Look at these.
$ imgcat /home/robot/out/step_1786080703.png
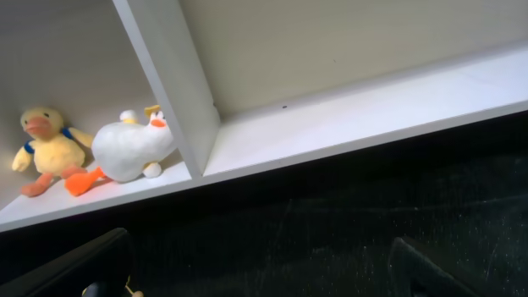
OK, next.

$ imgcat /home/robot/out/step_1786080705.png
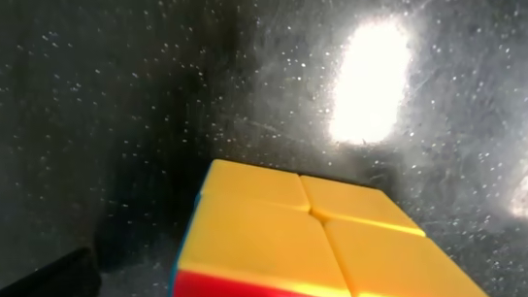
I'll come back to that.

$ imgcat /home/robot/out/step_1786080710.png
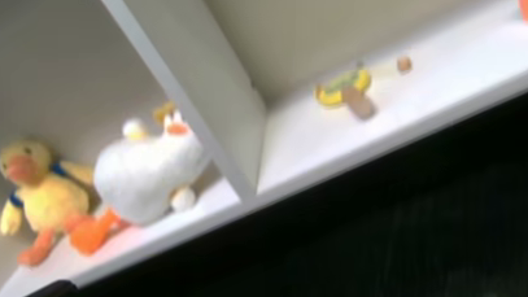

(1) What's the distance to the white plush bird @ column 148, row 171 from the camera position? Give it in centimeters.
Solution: 35.1 centimetres
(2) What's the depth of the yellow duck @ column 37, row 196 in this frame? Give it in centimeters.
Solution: 45.9 centimetres
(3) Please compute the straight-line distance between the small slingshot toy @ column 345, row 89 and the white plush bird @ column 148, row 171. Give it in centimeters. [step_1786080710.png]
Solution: 18.5 centimetres
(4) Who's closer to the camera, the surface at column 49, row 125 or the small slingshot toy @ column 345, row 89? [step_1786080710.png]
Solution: The small slingshot toy @ column 345, row 89
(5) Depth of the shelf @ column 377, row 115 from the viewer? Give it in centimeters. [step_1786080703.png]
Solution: 34.4 centimetres
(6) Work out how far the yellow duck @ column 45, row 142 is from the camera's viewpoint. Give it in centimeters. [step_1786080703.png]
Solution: 41.2 centimetres
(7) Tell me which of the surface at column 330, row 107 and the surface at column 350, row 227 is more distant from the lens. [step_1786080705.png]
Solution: The surface at column 330, row 107
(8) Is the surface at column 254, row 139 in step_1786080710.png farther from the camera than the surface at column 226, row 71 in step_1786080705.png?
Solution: Yes
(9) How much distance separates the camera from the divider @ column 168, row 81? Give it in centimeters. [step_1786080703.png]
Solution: 29.3 centimetres
